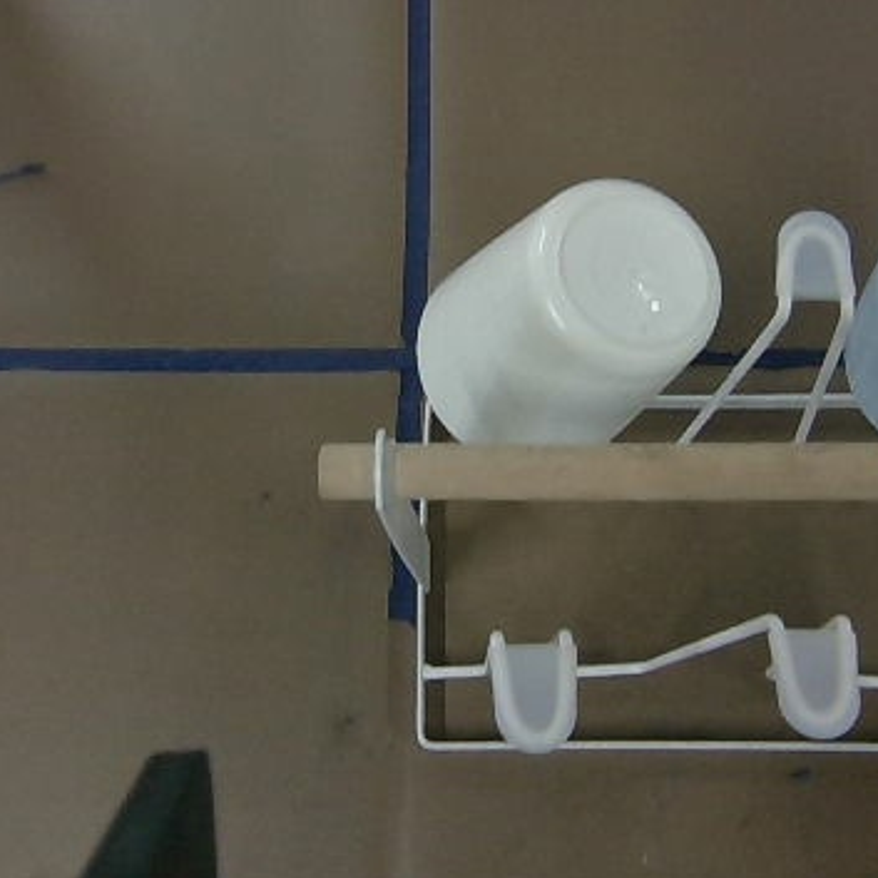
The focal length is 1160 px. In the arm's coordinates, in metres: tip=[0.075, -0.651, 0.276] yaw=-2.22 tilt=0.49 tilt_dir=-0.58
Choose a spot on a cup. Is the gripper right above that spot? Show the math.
Cup: pixel (570, 319)
Spot straight below the gripper: (547, 798)
Offset right in the picture ≈ 0.011 m
Offset up in the picture ≈ 0.115 m
Picture right, in the arm's axes = (cos(yaw), sin(yaw)) = (cos(-2.22), sin(-2.22)) = (-0.605, -0.797)
Picture up, in the arm's axes = (-sin(yaw), cos(yaw)) = (0.797, -0.605)
Move = offset right × picture right + offset up × picture up = 0.011 × (-0.605, -0.797) + 0.115 × (0.797, -0.605) = (0.085, -0.078) m
Target = tip + move = (0.075, -0.651) + (0.085, -0.078) = (0.160, -0.729) m
Distance to move = √(0.085² + (-0.078)²) = 0.115 m
Lined up (within 0.02 m)? 0.115 ≥ 0.02, so no
